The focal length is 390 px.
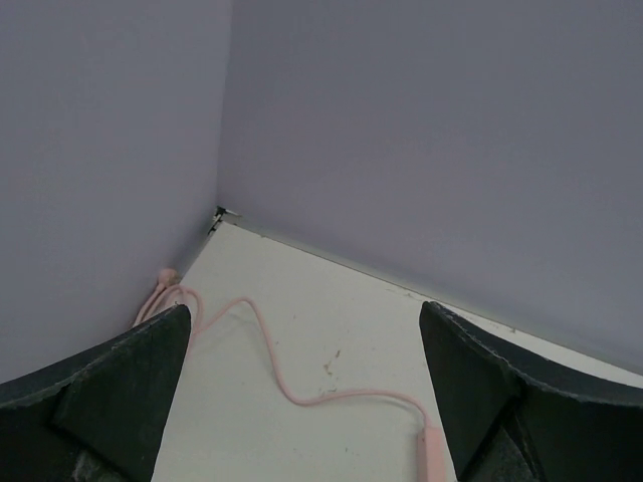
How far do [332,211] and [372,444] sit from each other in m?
0.420

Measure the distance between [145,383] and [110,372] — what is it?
2.0 centimetres

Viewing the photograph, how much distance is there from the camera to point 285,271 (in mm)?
777

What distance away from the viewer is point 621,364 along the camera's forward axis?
827mm

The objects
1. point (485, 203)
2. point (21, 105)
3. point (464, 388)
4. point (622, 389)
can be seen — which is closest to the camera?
point (622, 389)

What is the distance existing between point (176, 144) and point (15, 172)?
271 mm

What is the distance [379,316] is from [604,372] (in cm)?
49.2

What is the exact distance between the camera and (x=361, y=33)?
0.553 m

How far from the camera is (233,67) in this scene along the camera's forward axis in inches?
25.04

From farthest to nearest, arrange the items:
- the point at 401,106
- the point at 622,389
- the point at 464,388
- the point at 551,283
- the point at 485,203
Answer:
1. the point at 551,283
2. the point at 485,203
3. the point at 401,106
4. the point at 464,388
5. the point at 622,389

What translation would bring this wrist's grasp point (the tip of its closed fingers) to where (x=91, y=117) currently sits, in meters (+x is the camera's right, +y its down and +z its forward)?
(-0.224, -0.149, 0.232)

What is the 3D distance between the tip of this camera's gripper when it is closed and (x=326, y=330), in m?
0.575

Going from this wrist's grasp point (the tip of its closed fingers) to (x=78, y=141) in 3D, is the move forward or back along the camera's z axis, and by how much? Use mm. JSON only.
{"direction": "forward", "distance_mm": 227}

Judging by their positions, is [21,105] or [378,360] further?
[378,360]

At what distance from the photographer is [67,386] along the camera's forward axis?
0.251ft

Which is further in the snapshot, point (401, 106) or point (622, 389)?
point (401, 106)

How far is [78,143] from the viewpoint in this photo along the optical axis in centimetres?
37.6

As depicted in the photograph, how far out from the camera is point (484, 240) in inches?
28.84

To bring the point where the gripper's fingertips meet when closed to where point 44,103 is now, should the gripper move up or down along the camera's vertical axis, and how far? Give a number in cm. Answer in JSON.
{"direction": "up", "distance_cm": 14.1}

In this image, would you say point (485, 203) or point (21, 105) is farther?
point (485, 203)

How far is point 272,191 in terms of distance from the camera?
788 millimetres

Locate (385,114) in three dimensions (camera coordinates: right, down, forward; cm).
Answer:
(9.1, -20.6, 62.3)

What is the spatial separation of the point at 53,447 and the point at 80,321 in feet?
1.663

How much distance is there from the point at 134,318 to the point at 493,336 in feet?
2.175

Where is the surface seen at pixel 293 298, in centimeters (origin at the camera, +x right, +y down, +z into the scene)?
(-6.4, 10.3, 74.0)

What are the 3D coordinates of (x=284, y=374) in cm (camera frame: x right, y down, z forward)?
(-7.0, 21.1, 63.5)

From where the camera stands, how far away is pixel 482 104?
0.574 metres
